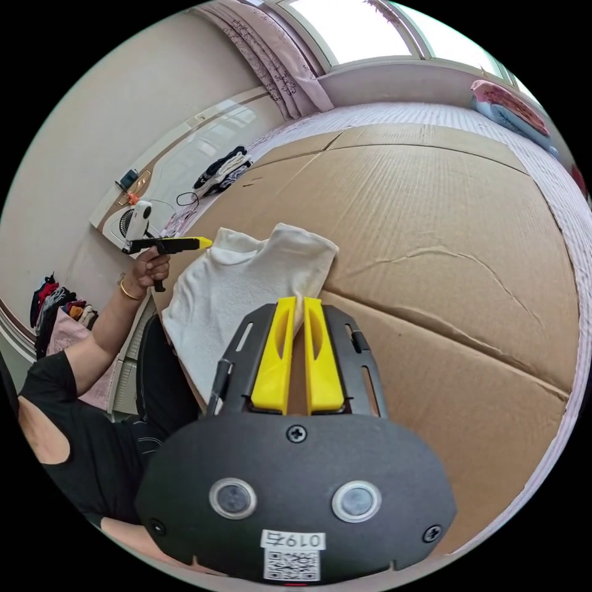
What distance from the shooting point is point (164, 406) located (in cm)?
44.3

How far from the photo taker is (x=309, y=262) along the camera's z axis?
0.240 meters

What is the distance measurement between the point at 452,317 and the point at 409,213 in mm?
186

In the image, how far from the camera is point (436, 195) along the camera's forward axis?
22.1cm

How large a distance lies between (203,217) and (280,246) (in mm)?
741

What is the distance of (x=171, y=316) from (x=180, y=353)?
0.476 feet

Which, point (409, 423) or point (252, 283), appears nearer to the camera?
point (409, 423)

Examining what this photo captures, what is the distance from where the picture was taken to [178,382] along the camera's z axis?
1.718 feet

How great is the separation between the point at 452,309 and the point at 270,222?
407mm

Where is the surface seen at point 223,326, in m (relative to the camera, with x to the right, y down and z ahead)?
(-0.129, 0.045, 0.284)

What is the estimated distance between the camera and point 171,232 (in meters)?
0.973

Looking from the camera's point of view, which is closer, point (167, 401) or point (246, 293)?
point (246, 293)

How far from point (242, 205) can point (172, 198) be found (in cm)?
108.8

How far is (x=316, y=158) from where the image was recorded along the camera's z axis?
1.654 feet

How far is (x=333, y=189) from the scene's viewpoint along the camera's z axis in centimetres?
35.4

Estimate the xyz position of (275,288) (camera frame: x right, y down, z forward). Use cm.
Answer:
(-3.2, -1.8, 25.5)

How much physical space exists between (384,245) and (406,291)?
82mm

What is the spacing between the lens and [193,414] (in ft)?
1.702

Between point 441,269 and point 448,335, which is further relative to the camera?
point 441,269

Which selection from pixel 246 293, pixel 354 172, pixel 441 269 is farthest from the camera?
pixel 354 172

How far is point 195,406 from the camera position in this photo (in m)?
0.550

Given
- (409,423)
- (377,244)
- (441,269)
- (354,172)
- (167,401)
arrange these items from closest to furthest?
(409,423) < (441,269) < (377,244) < (354,172) < (167,401)

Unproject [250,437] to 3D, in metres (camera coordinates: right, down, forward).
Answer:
(-0.015, 0.043, 0.043)
